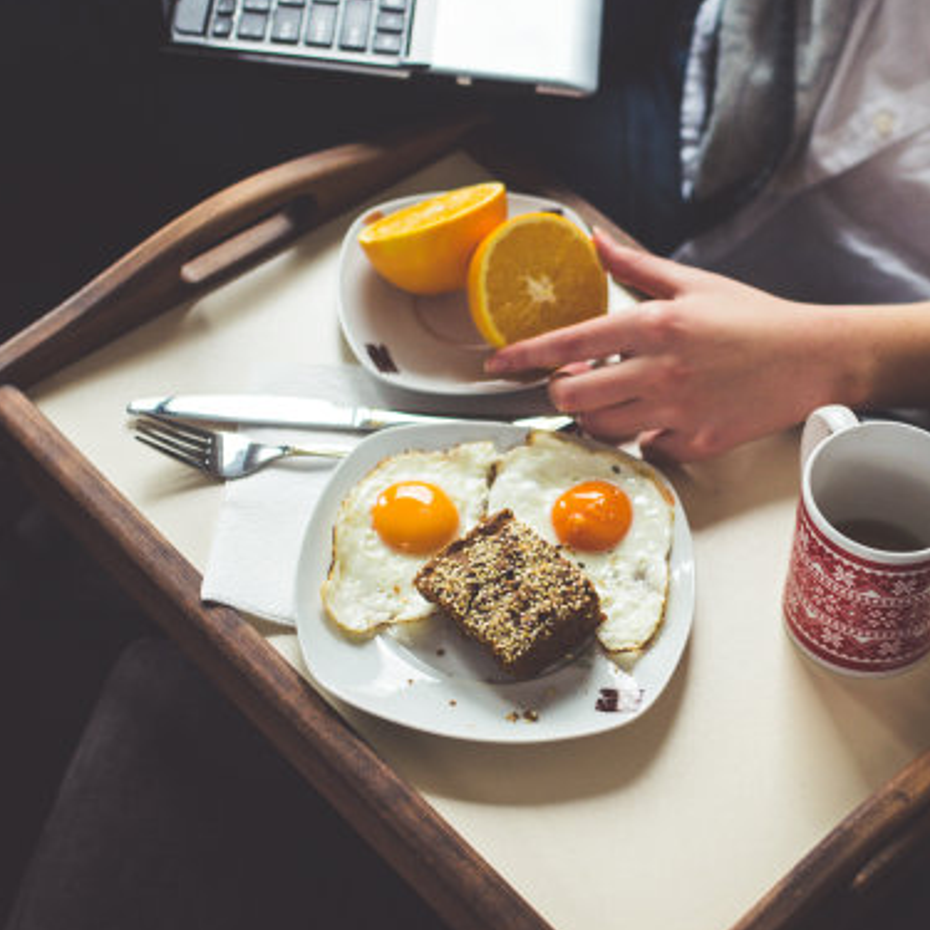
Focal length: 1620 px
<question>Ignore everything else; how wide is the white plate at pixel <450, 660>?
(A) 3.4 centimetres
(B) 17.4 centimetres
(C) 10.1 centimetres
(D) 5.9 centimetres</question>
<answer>(B) 17.4 centimetres</answer>
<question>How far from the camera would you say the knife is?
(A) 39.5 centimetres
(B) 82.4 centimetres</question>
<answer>(B) 82.4 centimetres</answer>
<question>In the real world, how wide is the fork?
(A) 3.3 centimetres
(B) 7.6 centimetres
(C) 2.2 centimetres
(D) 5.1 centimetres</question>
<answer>(C) 2.2 centimetres</answer>
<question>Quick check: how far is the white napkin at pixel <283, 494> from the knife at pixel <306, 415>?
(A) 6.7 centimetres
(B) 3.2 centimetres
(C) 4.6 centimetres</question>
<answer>(C) 4.6 centimetres</answer>
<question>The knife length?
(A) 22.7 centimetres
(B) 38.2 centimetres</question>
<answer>(A) 22.7 centimetres</answer>
